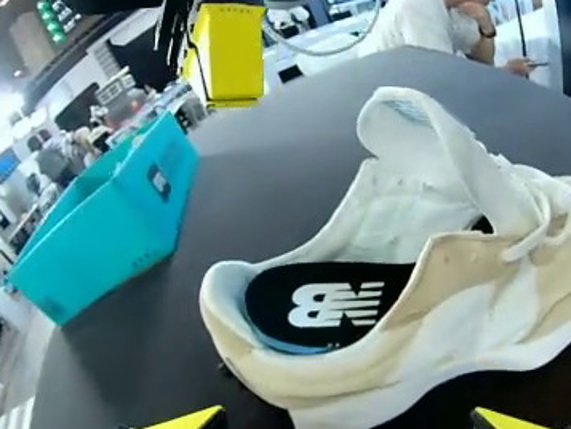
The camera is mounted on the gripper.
depth of the spot at pixel (539, 232) = 12.3 cm.
estimated depth of the spot at pixel (157, 418) = 25.3 cm.
depth at the spot at pixel (407, 74) = 65.9 cm.
depth difference (the spot at pixel (91, 132) farther than the spot at pixel (483, 128)) = 530.8 cm.
more distant of the spot at pixel (343, 300) / the spot at pixel (485, 42) = The spot at pixel (485, 42).
3D distance between the spot at pixel (485, 42) and the spot at pixel (343, 300) = 132.3 cm.
